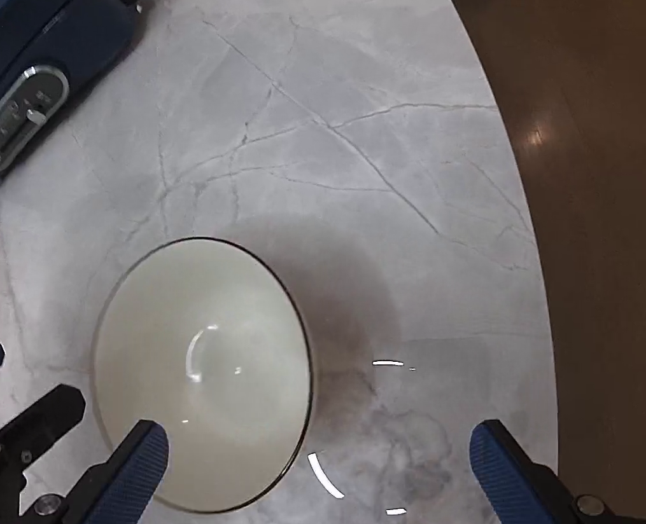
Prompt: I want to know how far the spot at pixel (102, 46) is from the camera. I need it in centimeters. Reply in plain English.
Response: The estimated depth of the spot at pixel (102, 46) from the camera is 29.3 cm.

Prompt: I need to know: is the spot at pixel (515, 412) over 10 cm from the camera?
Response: Yes

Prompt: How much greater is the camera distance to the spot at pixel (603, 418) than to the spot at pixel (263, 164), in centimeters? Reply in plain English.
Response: Along the optical axis, the spot at pixel (603, 418) lies beyond the spot at pixel (263, 164) by 46.2 cm.

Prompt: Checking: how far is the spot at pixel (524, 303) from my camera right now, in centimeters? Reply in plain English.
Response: The distance from the camera to the spot at pixel (524, 303) comes out to 17.0 cm.

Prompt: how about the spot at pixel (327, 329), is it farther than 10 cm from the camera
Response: Yes

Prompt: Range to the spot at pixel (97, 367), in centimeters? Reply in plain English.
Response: From the viewpoint of this photo, the spot at pixel (97, 367) is 16.3 cm away.

